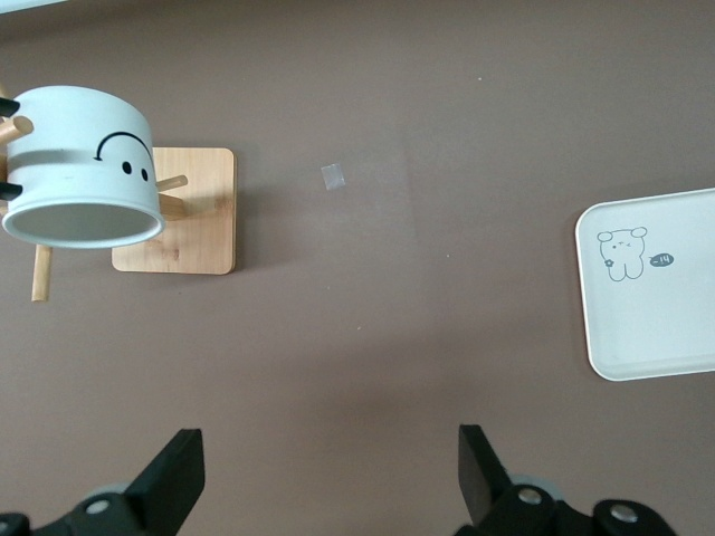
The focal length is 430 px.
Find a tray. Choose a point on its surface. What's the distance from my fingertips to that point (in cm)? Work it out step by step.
Where the fingertips would meet: pixel (334, 436), depth ≈ 16.4 cm
Tray: pixel (646, 250), depth ≈ 52.4 cm
Forward = object depth - fingertip depth = 52.4 - 16.4 = 36.0 cm
Right of the fingertips ≈ 35.8 cm
Down from the fingertips ≈ -8.9 cm
Distance = √(forward² + right² + down²) = √(36.0² + 35.8² + (-8.9)²) = 51.5 cm
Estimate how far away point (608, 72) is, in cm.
51.9
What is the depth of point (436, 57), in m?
0.530
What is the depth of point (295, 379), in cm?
55.9
